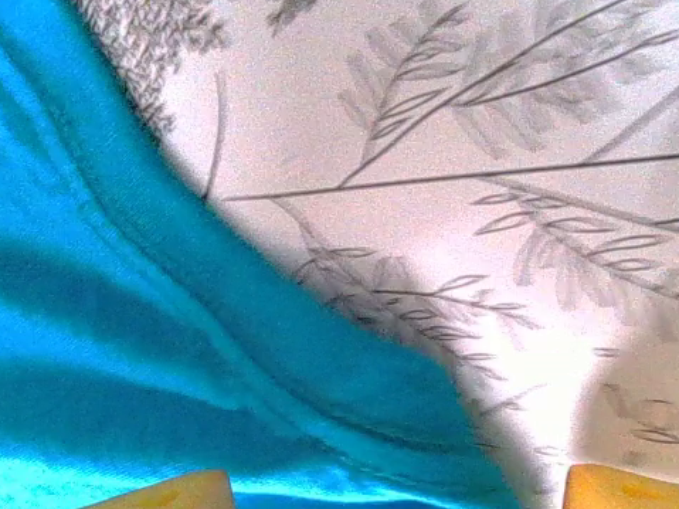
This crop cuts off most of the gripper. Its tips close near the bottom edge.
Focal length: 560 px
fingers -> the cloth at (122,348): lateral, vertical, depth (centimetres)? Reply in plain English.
Getting the fingertips onto the cloth at (122,348) requires moving 5.9 cm to the left, 0.9 cm up and 3.2 cm forward.
